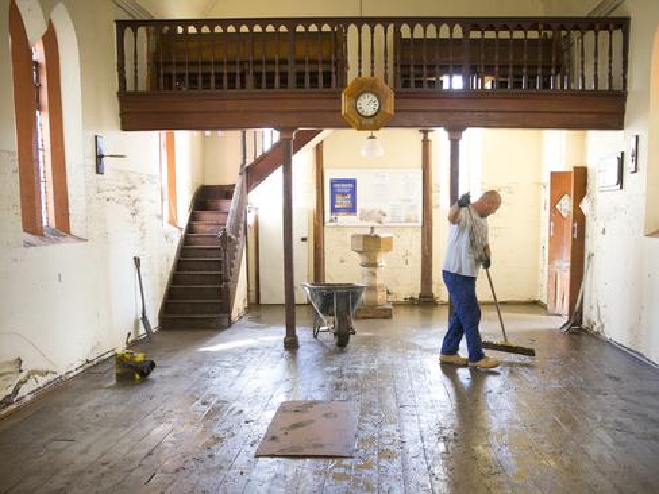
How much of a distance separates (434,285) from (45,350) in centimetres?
634

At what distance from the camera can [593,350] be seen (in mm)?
6415

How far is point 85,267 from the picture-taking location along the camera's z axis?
610cm

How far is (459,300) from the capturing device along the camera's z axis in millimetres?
5586

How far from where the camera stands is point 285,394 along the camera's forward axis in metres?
5.02

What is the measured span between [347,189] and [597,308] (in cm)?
453

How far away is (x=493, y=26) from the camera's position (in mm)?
6718

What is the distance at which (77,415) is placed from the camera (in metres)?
4.64

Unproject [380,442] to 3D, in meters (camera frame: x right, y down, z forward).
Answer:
(0.34, 1.30, 3.93)

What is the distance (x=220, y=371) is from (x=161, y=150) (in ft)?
13.6

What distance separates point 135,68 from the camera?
687 centimetres

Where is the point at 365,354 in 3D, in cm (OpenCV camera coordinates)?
(39, 117, 639)

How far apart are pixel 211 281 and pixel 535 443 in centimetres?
560

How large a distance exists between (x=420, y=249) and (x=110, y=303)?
523cm

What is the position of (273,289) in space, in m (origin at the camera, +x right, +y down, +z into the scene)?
(-0.95, 0.72, 10.11)

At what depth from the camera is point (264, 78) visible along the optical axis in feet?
21.1

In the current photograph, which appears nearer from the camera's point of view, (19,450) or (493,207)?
(19,450)

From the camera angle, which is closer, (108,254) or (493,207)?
(493,207)

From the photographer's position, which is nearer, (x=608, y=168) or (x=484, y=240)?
(x=484, y=240)

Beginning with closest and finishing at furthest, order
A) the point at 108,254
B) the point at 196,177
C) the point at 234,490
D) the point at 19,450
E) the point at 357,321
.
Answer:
the point at 234,490
the point at 19,450
the point at 108,254
the point at 357,321
the point at 196,177

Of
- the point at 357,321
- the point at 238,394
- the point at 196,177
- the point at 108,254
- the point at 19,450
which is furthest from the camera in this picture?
the point at 196,177

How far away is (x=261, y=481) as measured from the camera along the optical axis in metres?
3.41

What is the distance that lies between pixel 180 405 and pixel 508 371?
3.01 m
